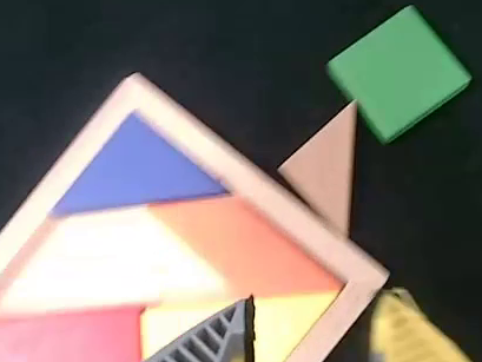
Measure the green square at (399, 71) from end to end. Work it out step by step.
Physical span ≈ 3.5 cm
Edge pixels: (358, 103), (441, 41)
Span in the image = √((441 - 358)² + (103 - 41)²) = 104 px
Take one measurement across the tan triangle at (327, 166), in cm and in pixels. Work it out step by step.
Physical span ≈ 2.5 cm
Edge pixels: (282, 164), (353, 168)
Span in the image = √((353 - 282)² + (168 - 164)²) = 71 px
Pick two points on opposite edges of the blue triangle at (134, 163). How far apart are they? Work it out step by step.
Physical span ≈ 3.3 cm
Edge pixels: (128, 116), (139, 203)
Span in the image = √((139 - 128)² + (203 - 116)²) = 88 px
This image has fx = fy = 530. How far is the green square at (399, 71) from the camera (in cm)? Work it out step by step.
Depth = focal length · physical span / span in the image = 530 · 3.5 / 104 = 17.8 cm
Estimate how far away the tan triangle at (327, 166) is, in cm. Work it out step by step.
Depth = focal length · physical span / span in the image = 530 · 2.5 / 71 = 18.7 cm
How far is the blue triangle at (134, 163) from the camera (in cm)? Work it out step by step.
Depth = focal length · physical span / span in the image = 530 · 3.3 / 88 = 19.9 cm
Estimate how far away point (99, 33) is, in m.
0.208
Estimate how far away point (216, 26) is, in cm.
20.2
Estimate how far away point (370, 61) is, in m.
0.185
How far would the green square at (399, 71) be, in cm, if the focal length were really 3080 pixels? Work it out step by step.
Depth = focal length · physical span / span in the image = 3080 · 3.5 / 104 = 103.7 cm
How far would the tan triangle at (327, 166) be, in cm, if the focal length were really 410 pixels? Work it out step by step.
Depth = focal length · physical span / span in the image = 410 · 2.5 / 71 = 14.4 cm
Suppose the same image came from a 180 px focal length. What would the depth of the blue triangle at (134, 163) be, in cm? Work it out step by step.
Depth = focal length · physical span / span in the image = 180 · 3.3 / 88 = 6.8 cm
